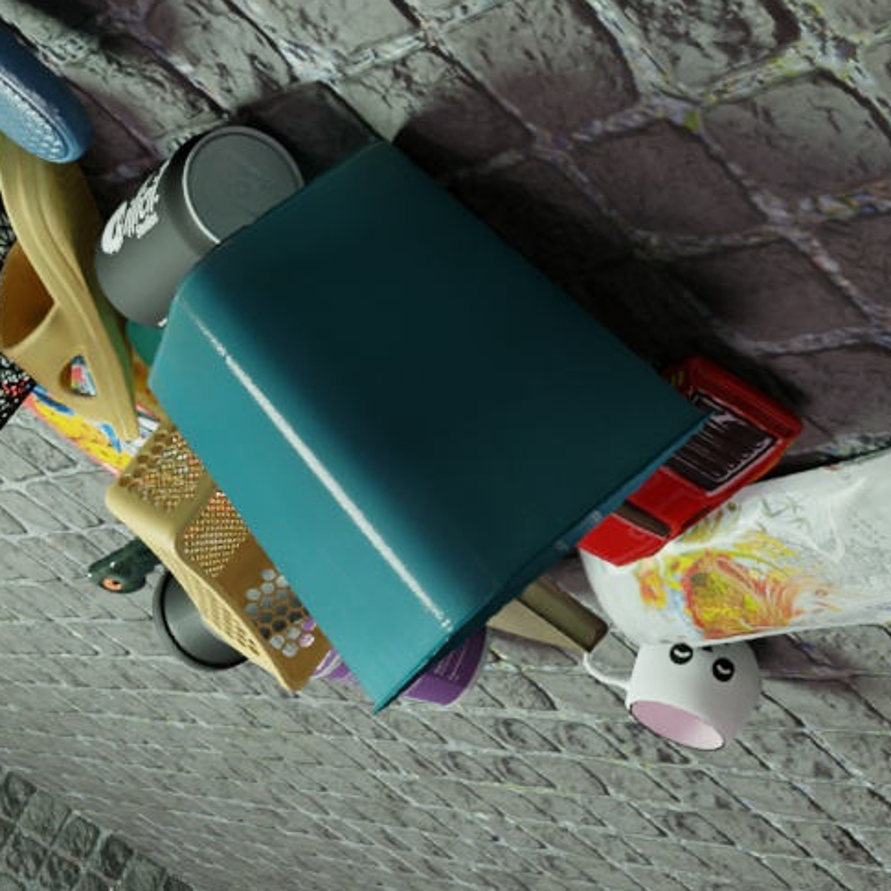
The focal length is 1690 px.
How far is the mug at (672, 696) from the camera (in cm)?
119.7
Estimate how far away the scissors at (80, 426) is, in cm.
123.9
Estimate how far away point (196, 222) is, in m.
0.916
